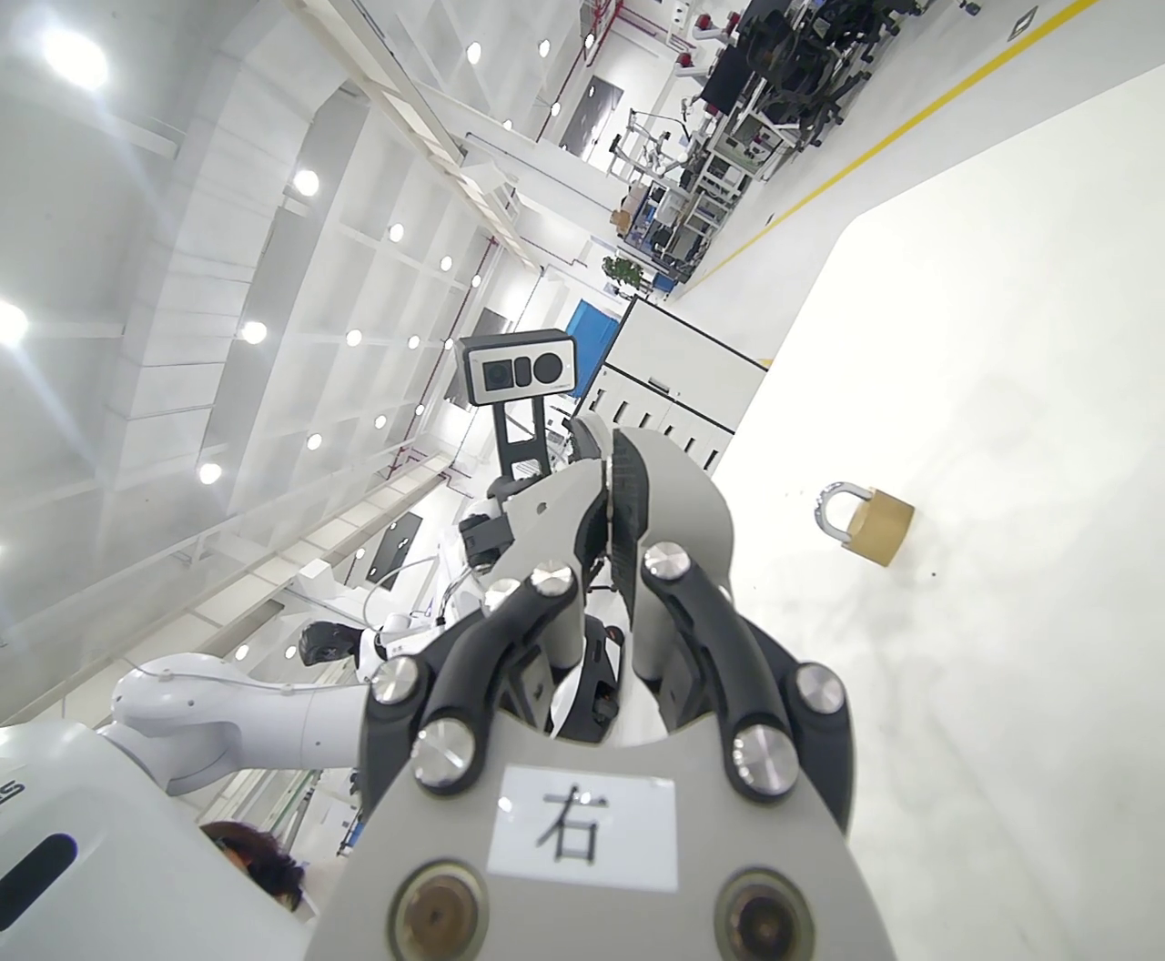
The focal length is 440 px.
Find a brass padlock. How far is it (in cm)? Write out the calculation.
Location: (879, 525)
Endpoints: (846, 549), (874, 490)
Apparent size = √((874 - 846)² + (549 - 490)²) = 65 px
Actual size ≈ 4.2 cm
Distance = focal length · actual size / apparent size = 440 · 4.2 / 65 = 28.4 cm
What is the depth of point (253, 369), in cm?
356.0
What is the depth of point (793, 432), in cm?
46.6
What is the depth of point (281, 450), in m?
4.309
